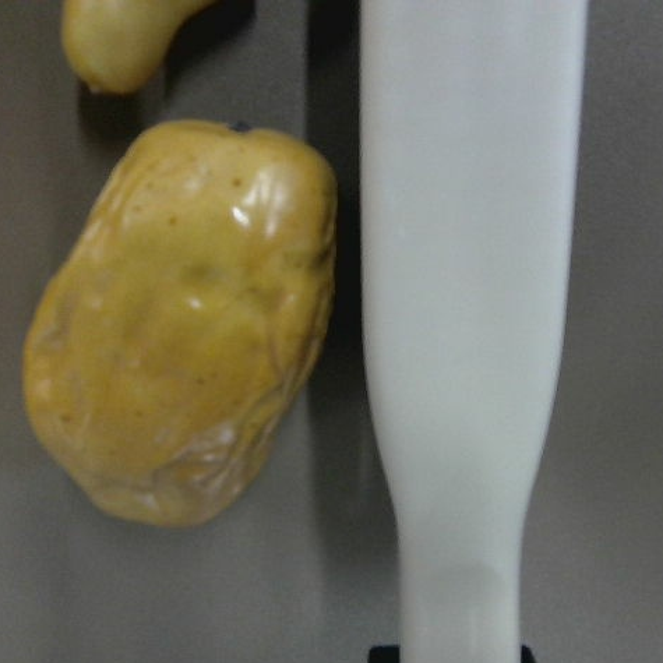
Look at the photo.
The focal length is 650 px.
Query: From this photo, how wide is the potato at (184, 320)?
Result: 5.2 centimeters.
Query: I'd like the real length of the potato at (184, 320), please.
Result: 8.7 centimeters.
Query: The potato at (184, 320) — depth?
Result: 12.1 centimeters.
